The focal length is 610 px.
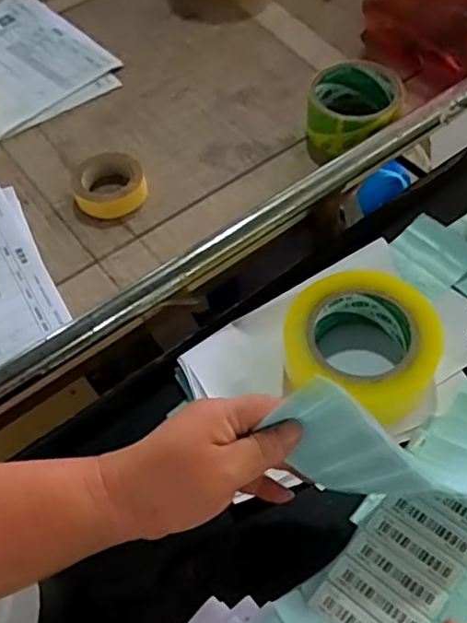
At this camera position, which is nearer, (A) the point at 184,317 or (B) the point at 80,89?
(A) the point at 184,317

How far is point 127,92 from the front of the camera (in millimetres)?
739

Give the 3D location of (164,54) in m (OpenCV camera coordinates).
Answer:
(-0.083, -0.309, 0.771)

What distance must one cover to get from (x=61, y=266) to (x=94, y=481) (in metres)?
0.284

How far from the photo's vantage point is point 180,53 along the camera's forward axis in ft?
2.532

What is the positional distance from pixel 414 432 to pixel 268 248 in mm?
241

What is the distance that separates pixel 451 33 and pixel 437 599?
56.3 centimetres

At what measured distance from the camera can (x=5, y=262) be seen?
587 mm

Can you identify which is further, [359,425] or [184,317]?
[184,317]

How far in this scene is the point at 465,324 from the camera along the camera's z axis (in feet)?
1.781

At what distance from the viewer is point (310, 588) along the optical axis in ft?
1.397

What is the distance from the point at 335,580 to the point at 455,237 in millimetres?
347

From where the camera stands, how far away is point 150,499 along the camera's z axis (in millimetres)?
338

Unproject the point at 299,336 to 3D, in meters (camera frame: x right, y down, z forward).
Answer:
(0.054, 0.021, 0.496)

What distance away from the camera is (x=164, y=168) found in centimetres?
65.4

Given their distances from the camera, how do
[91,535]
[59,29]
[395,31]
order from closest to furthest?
[91,535] → [395,31] → [59,29]

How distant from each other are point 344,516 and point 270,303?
0.674 feet

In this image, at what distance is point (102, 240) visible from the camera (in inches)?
23.64

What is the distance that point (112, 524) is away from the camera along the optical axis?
0.342m

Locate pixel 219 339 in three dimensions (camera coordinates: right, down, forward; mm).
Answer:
(-12, 26, 556)

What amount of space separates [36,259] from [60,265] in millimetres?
23

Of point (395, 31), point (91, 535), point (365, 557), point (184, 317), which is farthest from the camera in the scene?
point (395, 31)

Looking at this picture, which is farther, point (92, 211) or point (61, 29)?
point (61, 29)
